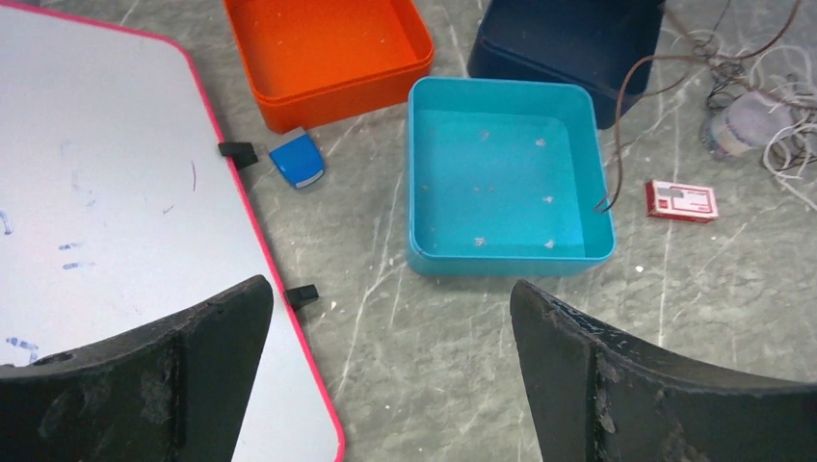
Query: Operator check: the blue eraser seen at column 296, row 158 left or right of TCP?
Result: Left.
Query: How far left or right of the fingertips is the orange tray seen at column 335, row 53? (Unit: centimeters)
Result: Left 7.8 centimeters.
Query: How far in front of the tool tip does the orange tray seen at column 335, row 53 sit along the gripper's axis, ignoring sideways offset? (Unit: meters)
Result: About 0.372 meters.
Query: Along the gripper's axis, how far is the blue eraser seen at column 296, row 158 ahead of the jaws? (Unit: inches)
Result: About 9.0 inches.
